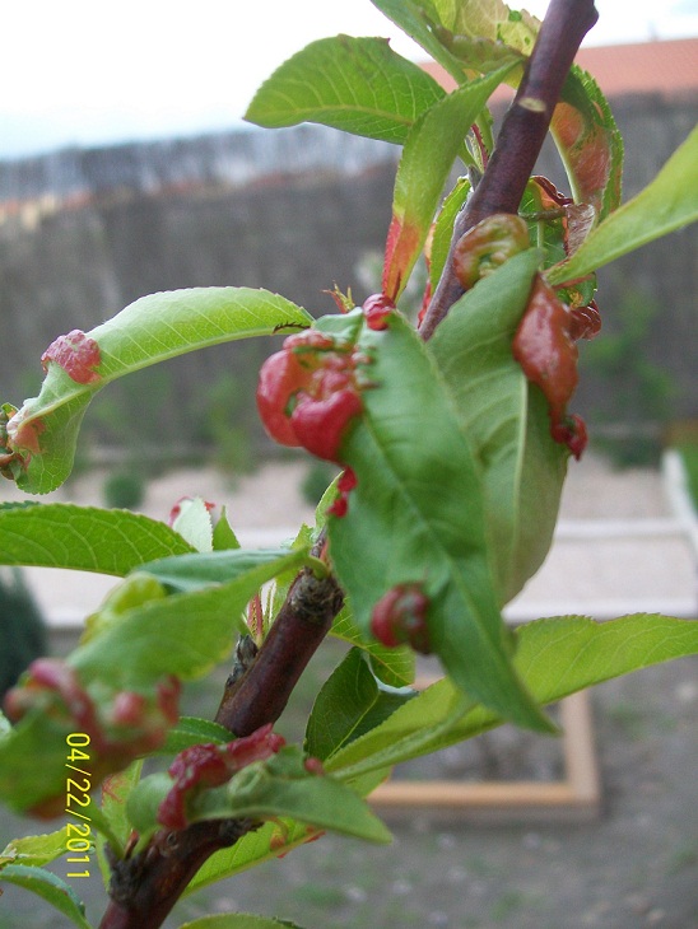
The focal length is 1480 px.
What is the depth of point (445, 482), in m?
0.26
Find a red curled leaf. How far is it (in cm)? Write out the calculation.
Position in the image: (550, 360)
Opposite edges: (536, 275), (576, 457)
Apparent size = √((576 − 536)² + (457 − 275)²) = 186 px
Real size ≈ 3.6 cm
Depth = focal length × real size ÷ apparent size = 1480 × 3.6 ÷ 186 = 28.6 cm
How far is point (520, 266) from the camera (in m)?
0.29
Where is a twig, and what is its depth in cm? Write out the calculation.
Position in the image: (241, 717)
Opposite edges: (130, 927), (321, 541)
Apparent size = √((321 − 130)² + (927 − 541)²) = 431 px
Real size ≈ 9.4 cm
Depth = focal length × real size ÷ apparent size = 1480 × 9.4 ÷ 431 = 32.3 cm
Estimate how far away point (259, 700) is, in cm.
32.2
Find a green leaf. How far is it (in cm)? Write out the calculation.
Position in the image: (424, 517)
Opposite edges: (367, 330), (501, 712)
Apparent size = √((501 − 367)² + (712 − 330)²) = 405 px
Real size ≈ 7.3 cm
Depth = focal length × real size ÷ apparent size = 1480 × 7.3 ÷ 405 = 26.7 cm
